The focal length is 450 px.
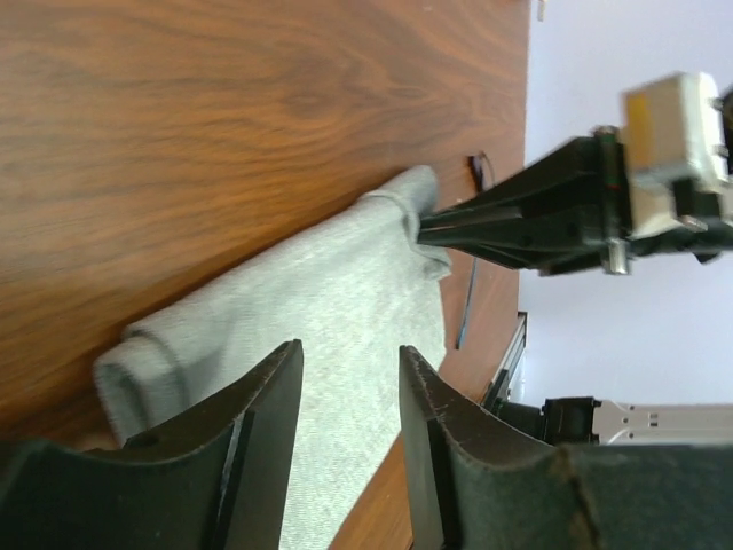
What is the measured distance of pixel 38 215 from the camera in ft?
0.36

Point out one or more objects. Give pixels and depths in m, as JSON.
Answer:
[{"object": "napkin", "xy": [333, 285], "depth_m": 0.226}]

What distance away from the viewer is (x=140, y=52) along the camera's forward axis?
0.13 meters

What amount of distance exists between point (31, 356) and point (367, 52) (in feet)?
0.70

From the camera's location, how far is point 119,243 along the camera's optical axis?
130 mm

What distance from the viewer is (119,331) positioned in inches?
5.22

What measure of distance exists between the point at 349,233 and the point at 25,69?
0.14 metres

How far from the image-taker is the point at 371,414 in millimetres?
275

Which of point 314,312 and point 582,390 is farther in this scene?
point 582,390

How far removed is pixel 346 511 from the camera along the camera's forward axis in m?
0.25

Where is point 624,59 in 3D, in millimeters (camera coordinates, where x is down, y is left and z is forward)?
(-337, -384, 676)

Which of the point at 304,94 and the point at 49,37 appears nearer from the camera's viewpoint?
the point at 49,37

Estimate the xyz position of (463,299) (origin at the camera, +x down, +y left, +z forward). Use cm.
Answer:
(2.2, -9.4, 47.3)

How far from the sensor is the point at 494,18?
487mm

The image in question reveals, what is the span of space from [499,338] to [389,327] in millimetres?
441

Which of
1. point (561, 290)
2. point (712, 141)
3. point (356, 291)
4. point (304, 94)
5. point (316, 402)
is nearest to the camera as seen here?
point (712, 141)

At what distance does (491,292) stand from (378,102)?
39.3 cm

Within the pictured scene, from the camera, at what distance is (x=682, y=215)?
183mm
